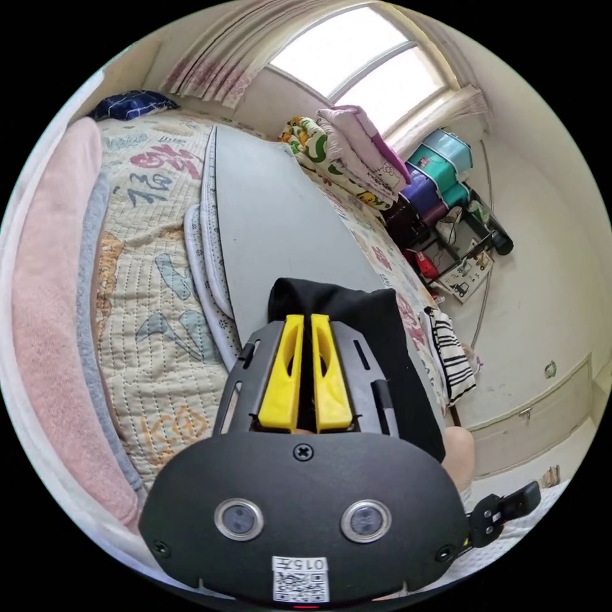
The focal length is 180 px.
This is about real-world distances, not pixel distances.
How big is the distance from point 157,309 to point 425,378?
642 mm

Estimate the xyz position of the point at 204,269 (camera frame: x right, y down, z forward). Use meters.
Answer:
(-0.145, -0.060, 0.226)

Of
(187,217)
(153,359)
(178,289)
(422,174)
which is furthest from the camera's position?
(422,174)

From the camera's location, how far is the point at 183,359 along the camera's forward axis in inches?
6.62

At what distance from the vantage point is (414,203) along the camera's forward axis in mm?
1601

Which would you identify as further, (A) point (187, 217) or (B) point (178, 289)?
(A) point (187, 217)

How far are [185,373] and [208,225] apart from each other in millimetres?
231

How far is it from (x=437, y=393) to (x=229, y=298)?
71.4 centimetres

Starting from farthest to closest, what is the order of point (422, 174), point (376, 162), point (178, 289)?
1. point (422, 174)
2. point (376, 162)
3. point (178, 289)

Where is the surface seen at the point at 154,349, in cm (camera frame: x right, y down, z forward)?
(-16.4, 4.0, 14.8)

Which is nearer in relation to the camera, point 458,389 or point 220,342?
point 220,342

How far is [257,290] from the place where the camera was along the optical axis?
246 millimetres

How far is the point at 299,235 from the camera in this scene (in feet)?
1.31

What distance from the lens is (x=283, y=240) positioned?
348 mm

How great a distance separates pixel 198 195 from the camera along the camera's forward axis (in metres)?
0.29

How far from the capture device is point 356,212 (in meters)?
1.07

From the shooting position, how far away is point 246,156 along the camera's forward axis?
49.5cm

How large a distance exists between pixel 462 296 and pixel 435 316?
6.382 feet

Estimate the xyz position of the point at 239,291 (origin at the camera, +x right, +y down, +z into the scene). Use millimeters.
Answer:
(-89, -28, 226)

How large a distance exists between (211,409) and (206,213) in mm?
308

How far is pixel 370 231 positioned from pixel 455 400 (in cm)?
99.0

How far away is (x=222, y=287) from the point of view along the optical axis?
22.0 centimetres

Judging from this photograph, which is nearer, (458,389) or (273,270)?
(273,270)
